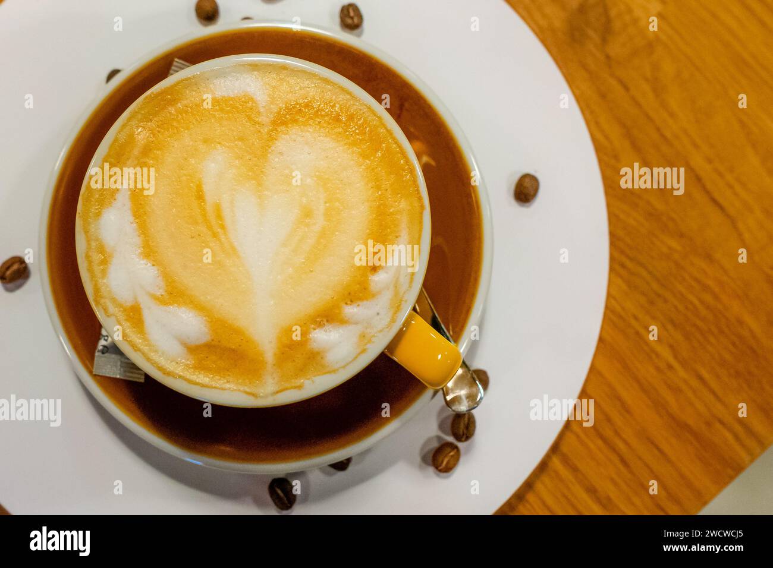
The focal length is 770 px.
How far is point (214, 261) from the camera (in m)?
0.234
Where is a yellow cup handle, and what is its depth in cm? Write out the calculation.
Location: (424, 352)
Edges: (399, 328), (451, 377)
Size in the image = sqrt((451 - 399)^2 + (377 - 328)^2) = 71 px
Real size: about 2.2 cm
Distance from the camera = focal length * real size / size in the image = 770 * 2.2 / 71 = 23.9 cm
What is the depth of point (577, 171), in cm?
28.4
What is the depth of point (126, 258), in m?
0.232
